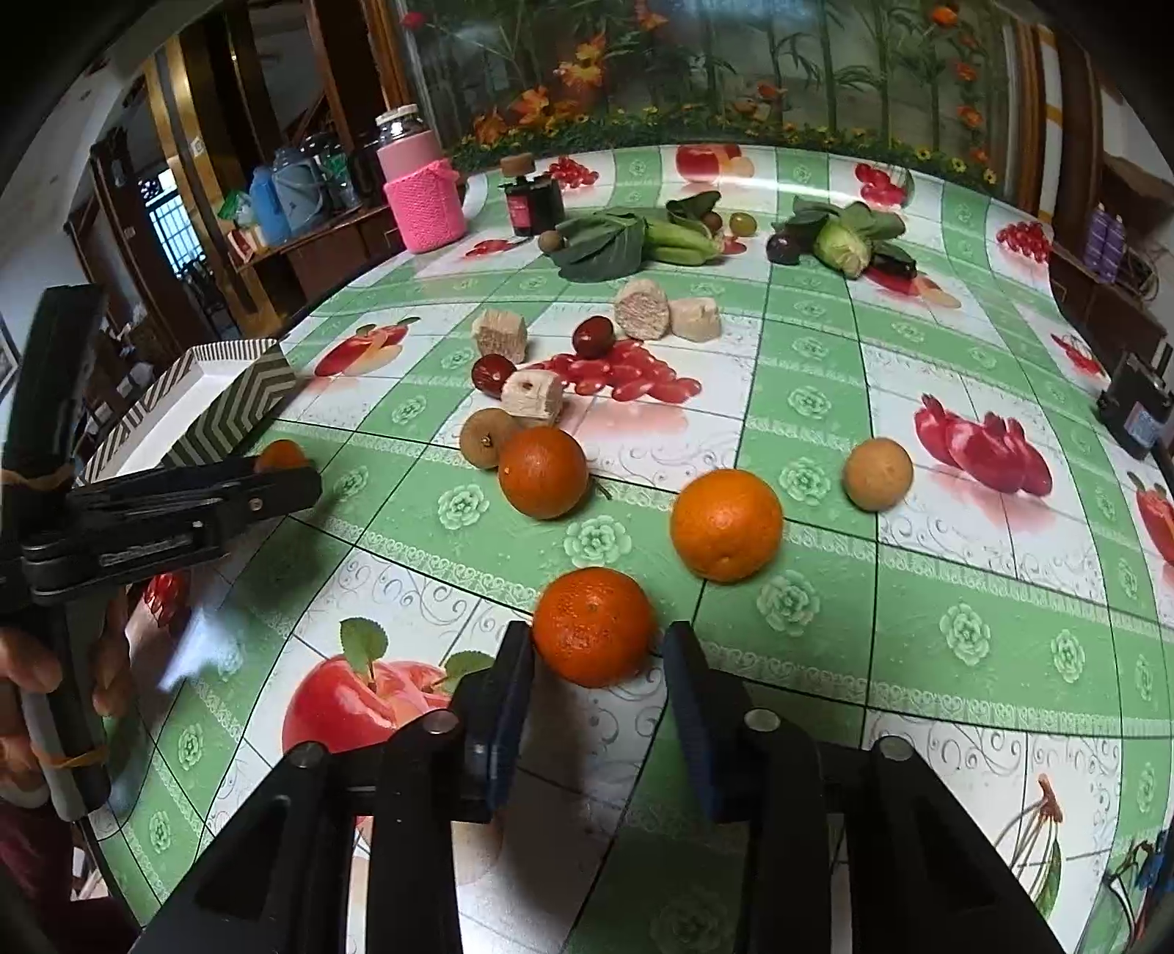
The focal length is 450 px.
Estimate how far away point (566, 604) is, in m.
0.112
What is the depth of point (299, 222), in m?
1.067
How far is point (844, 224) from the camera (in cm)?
25.5
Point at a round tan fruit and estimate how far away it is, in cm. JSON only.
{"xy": [486, 432], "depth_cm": 16.9}
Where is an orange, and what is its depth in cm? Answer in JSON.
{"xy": [727, 518], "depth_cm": 11.9}
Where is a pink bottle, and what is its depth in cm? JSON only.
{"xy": [422, 180], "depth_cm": 35.9}
